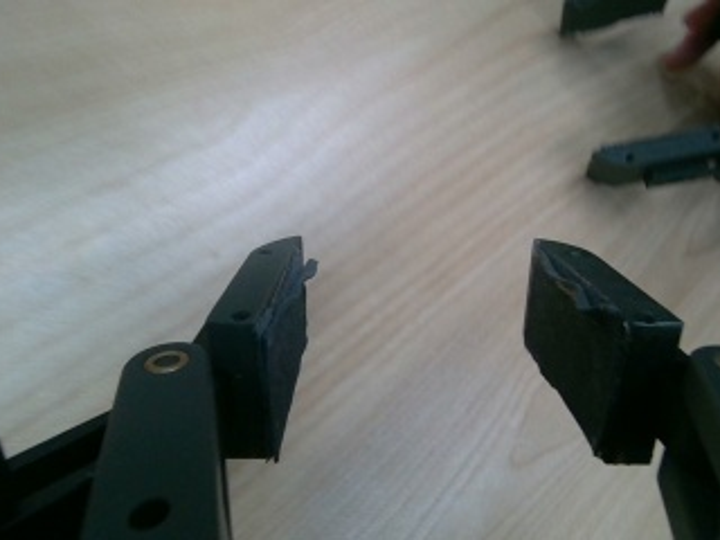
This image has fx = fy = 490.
Prompt: Which is the more distant of point <363, 253> and point <163, 338>? Reply in plain English.
Response: Of point <363, 253> and point <163, 338>, the more distant from the viewpoint is point <363, 253>.

Prompt: Point <358, 500> is how far from the camera? Reply in plain English.
Response: The z-distance from the camera to point <358, 500> is 12.7 cm.

Prompt: Am I right that point <367, 327> is closer to the camera than point <532, 194>, or not? True or false?
Response: True.

Prompt: I want to know how far point <273, 482> is from the camera. Reply in plain English.
Response: Along the camera's viewing axis, point <273, 482> is 12.0 cm out.

Prompt: How far away from the viewer does point <532, 226> sit? Reply in plain English.
Response: The camera is separated from point <532, 226> by 17.3 cm.

